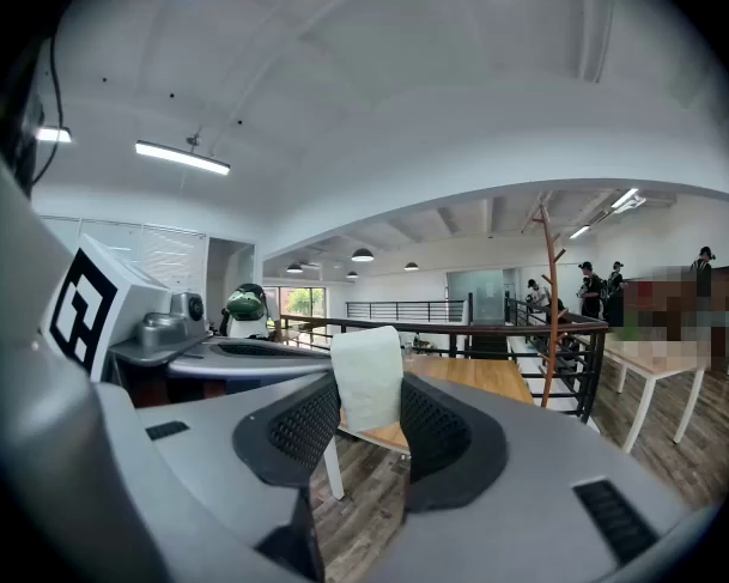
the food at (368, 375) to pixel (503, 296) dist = 6.61 m
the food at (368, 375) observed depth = 0.10 m
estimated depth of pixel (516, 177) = 1.03 m
